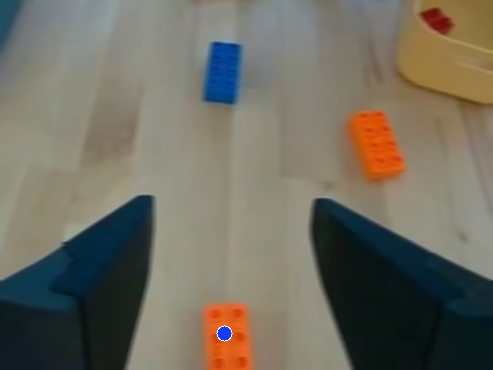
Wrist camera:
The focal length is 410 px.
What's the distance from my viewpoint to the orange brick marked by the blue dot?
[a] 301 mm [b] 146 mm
[a]
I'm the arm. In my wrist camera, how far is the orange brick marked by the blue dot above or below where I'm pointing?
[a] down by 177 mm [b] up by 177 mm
[a]
